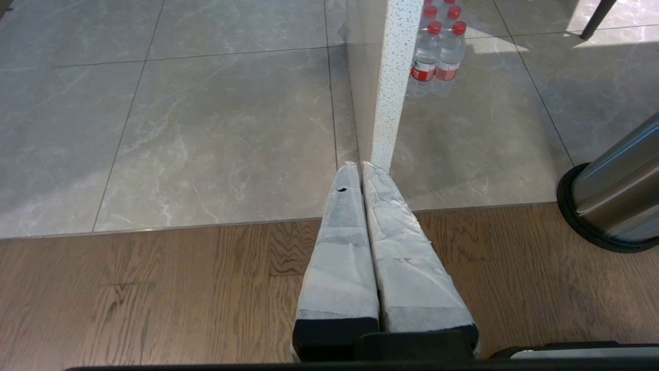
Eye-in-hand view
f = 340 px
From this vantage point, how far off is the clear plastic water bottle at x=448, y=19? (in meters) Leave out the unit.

0.841

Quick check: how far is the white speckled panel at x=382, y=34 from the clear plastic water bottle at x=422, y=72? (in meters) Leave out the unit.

0.544

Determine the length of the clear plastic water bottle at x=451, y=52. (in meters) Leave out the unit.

0.205

